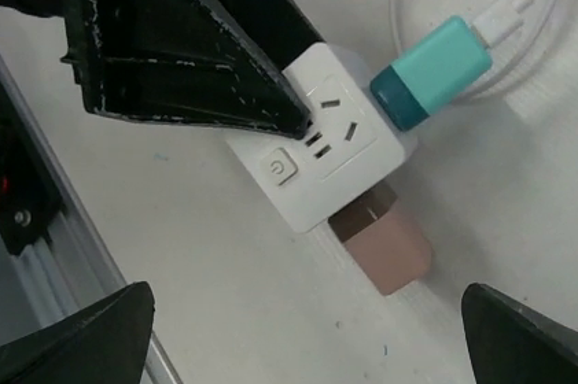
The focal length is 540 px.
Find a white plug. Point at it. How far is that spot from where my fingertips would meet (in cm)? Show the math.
Where the fingertips would meet: pixel (306, 297), depth ≈ 14.9 cm
White plug: pixel (310, 176), depth ≈ 22.1 cm
Forward = object depth - fingertip depth = 22.1 - 14.9 = 7.2 cm
Right of the fingertips ≈ 0.1 cm
Down from the fingertips ≈ -4.1 cm
Total distance = √(forward² + right² + down²) = √(7.2² + 0.1² + (-4.1)²) = 8.3 cm
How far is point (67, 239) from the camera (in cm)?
42.9
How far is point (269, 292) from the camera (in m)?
0.329
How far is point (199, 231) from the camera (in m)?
0.363
